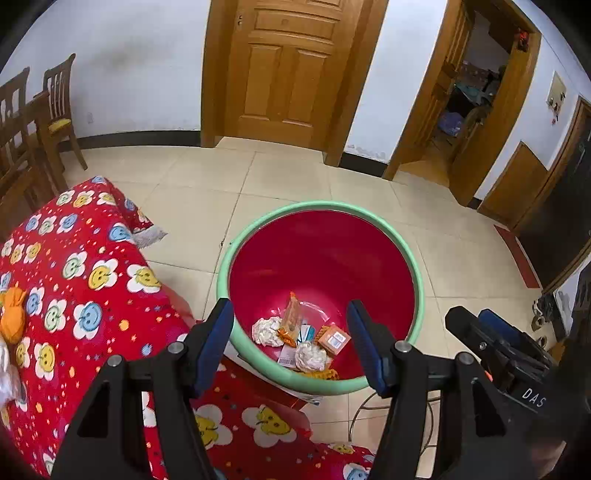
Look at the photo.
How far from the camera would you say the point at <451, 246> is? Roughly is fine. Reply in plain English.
From the lens, the point at <451, 246> is about 121 centimetres away.

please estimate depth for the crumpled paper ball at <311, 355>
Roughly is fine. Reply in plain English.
The crumpled paper ball at <311, 355> lies at roughly 36 centimetres from the camera.

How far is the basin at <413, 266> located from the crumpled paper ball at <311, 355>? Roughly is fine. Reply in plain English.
Measured in 3D, the distance from the basin at <413, 266> to the crumpled paper ball at <311, 355> is 23 centimetres.

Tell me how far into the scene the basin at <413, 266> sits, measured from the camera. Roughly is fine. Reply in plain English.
The camera is separated from the basin at <413, 266> by 26 centimetres.

